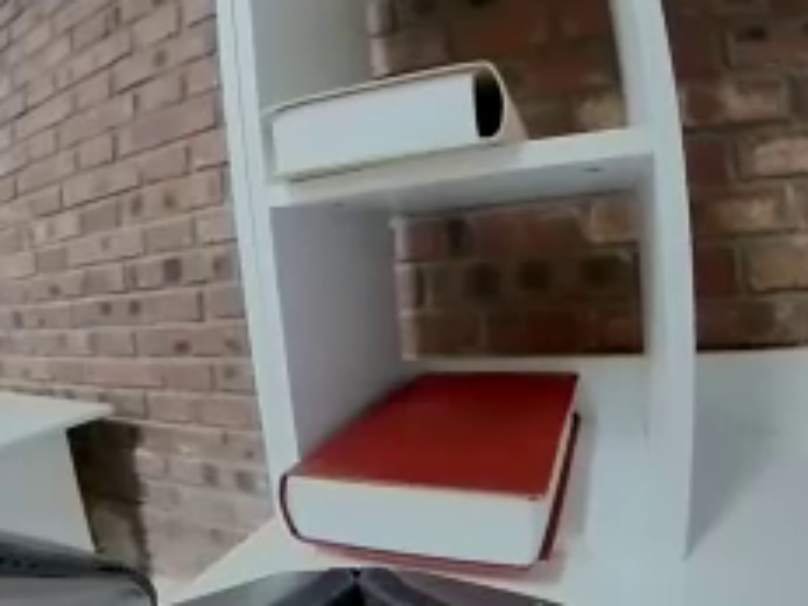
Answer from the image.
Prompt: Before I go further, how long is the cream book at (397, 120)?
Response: 6.2 inches

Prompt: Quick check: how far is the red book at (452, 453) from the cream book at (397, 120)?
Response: 8.5 inches

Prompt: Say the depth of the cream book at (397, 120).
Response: 12.2 inches

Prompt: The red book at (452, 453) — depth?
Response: 13.4 inches

